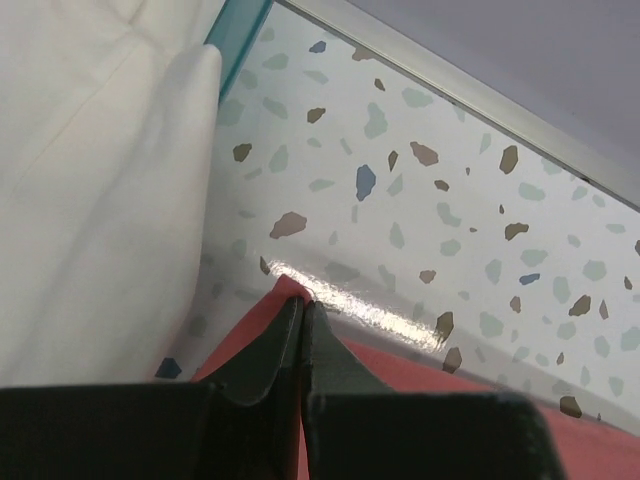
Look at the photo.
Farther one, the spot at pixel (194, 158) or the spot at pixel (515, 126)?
The spot at pixel (515, 126).
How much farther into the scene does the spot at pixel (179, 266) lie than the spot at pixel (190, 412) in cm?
9.6 centimetres.
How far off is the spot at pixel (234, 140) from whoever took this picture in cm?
22.0 centimetres.
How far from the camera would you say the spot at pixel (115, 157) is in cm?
17.9 centimetres.
